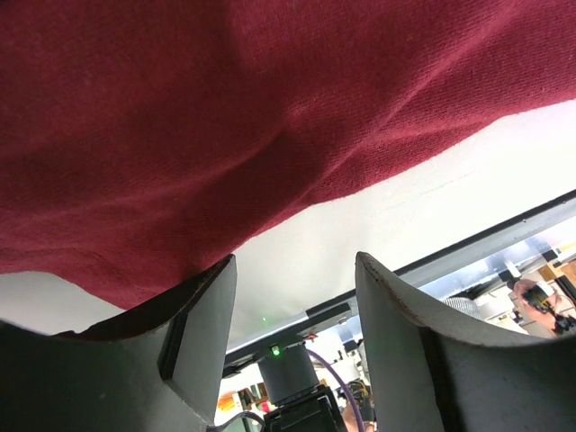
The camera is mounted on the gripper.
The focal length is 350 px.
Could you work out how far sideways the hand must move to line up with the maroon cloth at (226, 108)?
1.6 cm left.

